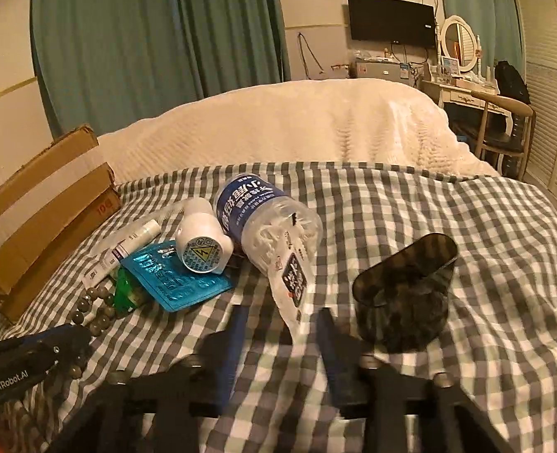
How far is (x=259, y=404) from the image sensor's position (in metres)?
0.112

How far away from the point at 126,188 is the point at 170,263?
0.827 feet

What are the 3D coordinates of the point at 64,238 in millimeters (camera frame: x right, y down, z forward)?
(-295, 9, 259)

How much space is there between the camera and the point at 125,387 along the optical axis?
5.6cm

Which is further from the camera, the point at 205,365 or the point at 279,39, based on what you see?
the point at 279,39

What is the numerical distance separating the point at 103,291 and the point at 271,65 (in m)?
2.272

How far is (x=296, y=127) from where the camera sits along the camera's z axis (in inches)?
15.14

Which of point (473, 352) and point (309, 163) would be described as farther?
point (309, 163)

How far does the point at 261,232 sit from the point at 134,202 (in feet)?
0.852

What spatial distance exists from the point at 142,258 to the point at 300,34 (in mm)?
2231

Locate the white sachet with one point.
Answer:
(292, 284)

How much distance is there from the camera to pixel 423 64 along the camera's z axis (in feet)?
5.076

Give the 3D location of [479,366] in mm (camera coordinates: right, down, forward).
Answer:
(110, 73, 90)

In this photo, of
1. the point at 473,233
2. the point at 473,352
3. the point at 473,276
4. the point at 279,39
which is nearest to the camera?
the point at 473,352

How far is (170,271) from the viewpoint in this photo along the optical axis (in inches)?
7.71

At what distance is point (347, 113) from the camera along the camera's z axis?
15.85 inches

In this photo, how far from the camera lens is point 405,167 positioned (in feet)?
0.833

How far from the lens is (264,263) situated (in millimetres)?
187
